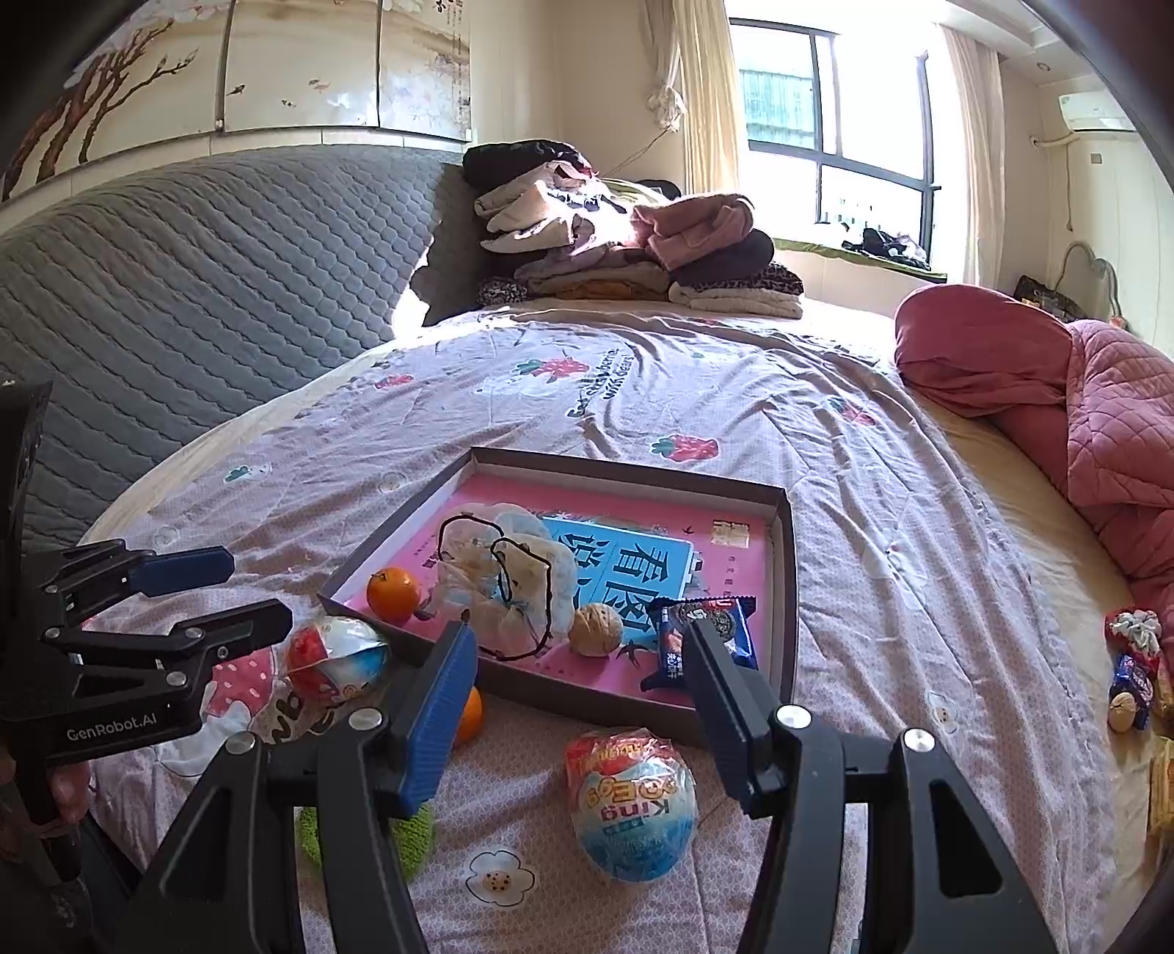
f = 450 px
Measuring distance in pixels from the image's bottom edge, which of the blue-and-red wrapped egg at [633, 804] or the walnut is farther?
the walnut
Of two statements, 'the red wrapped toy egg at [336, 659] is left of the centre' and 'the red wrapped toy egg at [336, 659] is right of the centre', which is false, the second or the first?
the second
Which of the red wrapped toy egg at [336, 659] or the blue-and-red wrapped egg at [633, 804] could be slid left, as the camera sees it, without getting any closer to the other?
the red wrapped toy egg
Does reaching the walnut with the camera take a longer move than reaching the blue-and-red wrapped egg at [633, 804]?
yes
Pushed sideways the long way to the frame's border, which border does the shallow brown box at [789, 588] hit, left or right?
left
